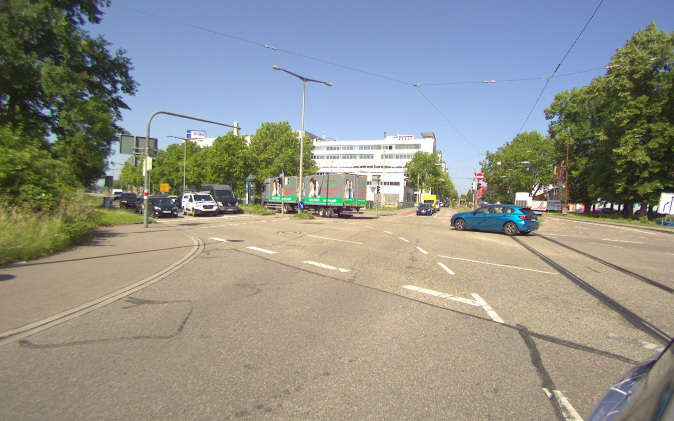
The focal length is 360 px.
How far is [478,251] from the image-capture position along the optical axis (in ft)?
35.8

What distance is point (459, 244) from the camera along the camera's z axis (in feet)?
41.7

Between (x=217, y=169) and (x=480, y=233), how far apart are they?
181 ft

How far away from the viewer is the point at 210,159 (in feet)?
205

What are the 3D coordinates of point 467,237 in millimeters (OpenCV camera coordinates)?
(5448, 1069, 15319)

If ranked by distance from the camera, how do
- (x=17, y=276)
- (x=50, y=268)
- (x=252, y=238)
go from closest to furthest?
(x=17, y=276) → (x=50, y=268) → (x=252, y=238)

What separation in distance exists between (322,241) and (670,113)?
5104 cm

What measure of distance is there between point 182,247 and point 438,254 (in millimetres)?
7271

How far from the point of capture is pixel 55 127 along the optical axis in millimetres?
28572

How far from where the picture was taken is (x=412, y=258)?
31.3 ft

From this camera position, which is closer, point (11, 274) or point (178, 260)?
point (11, 274)

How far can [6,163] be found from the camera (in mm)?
9205

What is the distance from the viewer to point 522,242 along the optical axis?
13950 mm

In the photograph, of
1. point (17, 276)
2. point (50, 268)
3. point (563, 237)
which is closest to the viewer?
point (17, 276)

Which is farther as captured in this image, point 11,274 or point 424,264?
point 424,264

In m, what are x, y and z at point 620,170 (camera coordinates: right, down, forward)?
(33.89, -4.65, 44.29)

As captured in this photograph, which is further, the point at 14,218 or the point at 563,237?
the point at 563,237

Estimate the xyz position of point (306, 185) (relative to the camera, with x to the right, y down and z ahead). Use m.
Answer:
(-2.89, -2.24, 34.39)

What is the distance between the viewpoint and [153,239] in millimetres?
11909

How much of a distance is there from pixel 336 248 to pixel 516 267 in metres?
4.83

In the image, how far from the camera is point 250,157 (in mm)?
63789

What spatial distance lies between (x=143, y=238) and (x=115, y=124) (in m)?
20.7

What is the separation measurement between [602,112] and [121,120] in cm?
7322
